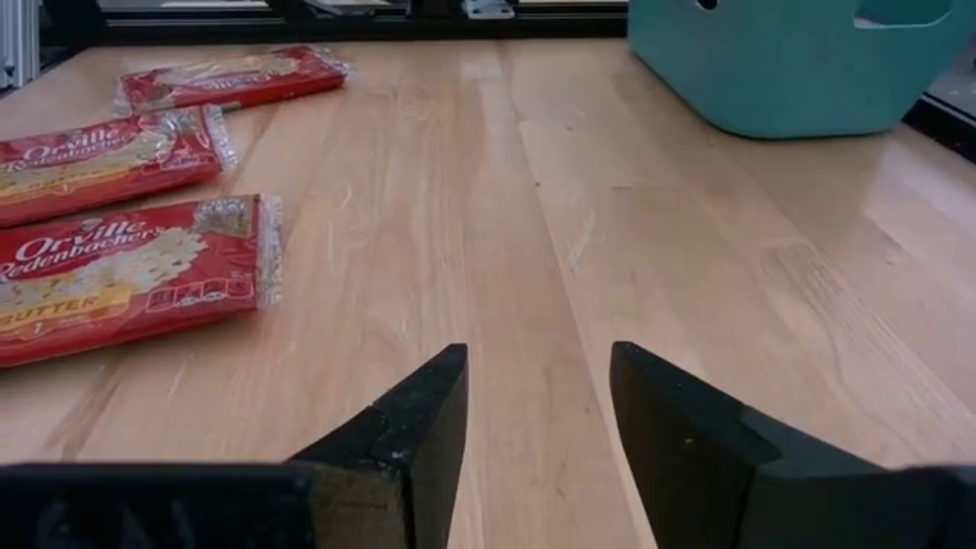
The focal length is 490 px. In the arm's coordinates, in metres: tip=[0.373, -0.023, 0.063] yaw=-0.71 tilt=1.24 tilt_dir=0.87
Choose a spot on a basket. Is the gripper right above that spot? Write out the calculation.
Basket: pixel (793, 61)
Going straight down, the gripper lands at: (525, 514)
Gap right in the picture ≈ 0.179 m
Gap up in the picture ≈ 0.253 m
Picture right, in the arm's axes = (cos(yaw), sin(yaw)) = (cos(-0.71), sin(-0.71)) = (0.758, -0.652)
Picture up, in the arm's axes = (-sin(yaw), cos(yaw)) = (0.652, 0.758)
Move = gap right × picture right + gap up × picture up = 0.179 × (0.758, -0.652) + 0.253 × (0.652, 0.758) = (0.301, 0.075) m
Target = tip + move = (0.373, -0.023) + (0.301, 0.075) = (0.674, 0.052) m
Distance to move = √(0.301² + 0.075²) = 0.310 m
Lined up (within 0.02 m)? 0.310 ≥ 0.02, so no
